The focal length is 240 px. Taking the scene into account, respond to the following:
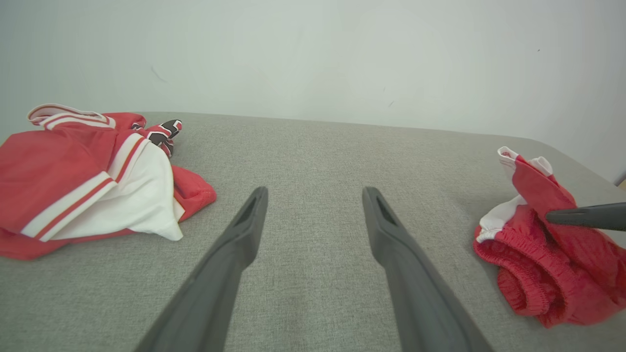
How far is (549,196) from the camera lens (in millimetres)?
203

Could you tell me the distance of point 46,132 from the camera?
177mm

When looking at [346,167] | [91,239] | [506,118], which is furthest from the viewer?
[506,118]

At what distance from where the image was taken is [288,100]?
586 millimetres

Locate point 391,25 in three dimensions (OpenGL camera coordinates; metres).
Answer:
(0.175, 0.318, -0.521)

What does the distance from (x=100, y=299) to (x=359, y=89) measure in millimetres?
586

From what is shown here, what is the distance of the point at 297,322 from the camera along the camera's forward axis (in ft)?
0.56

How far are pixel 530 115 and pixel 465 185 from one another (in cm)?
62.8

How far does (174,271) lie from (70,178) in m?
0.10

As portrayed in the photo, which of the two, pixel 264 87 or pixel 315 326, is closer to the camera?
pixel 315 326

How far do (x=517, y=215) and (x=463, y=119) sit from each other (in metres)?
0.55

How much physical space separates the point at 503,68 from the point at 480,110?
0.390 ft

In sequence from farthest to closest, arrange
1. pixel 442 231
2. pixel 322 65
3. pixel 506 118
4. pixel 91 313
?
1. pixel 506 118
2. pixel 322 65
3. pixel 442 231
4. pixel 91 313

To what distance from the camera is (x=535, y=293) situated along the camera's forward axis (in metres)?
0.19

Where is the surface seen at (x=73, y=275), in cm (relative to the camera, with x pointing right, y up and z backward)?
(-18.0, -8.1, -17.1)

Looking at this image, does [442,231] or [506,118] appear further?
[506,118]

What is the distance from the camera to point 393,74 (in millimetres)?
584

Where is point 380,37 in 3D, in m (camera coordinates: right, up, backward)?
(0.155, 0.296, -0.532)

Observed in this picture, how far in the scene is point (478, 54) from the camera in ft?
1.91

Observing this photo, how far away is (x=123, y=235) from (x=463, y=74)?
2.461 ft

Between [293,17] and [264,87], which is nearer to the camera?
[293,17]

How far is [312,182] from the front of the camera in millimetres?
282

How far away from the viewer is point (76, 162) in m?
0.17
